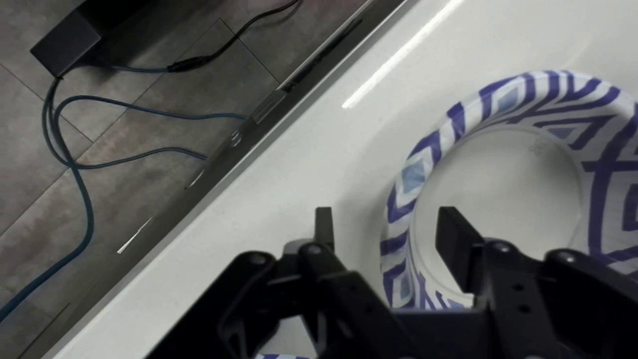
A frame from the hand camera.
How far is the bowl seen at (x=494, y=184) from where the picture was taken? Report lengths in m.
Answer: ~0.203 meters.
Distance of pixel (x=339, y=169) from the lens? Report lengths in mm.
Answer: ~193 millimeters.
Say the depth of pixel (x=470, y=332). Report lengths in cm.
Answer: ~8.9 centimeters.
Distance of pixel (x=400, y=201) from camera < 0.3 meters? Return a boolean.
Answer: True
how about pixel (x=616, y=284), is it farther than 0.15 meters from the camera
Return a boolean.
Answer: False
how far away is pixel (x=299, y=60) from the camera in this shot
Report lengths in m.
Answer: ~0.980 meters.
